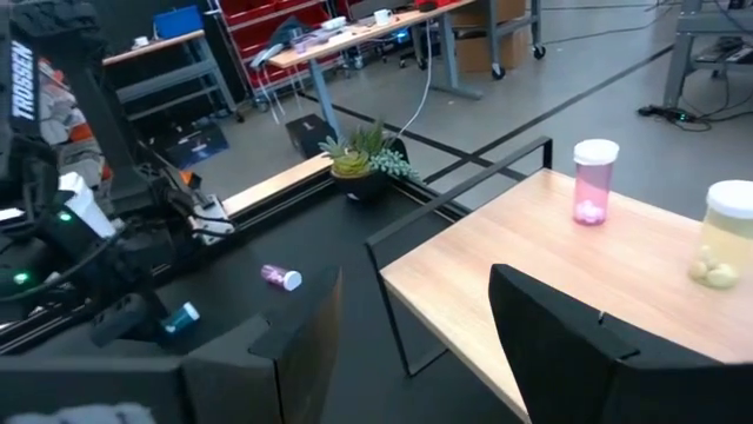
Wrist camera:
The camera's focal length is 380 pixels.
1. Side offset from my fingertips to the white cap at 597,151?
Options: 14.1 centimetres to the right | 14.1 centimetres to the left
14.1 centimetres to the right
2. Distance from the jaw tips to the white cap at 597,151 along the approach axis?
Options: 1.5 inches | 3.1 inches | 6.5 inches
6.5 inches
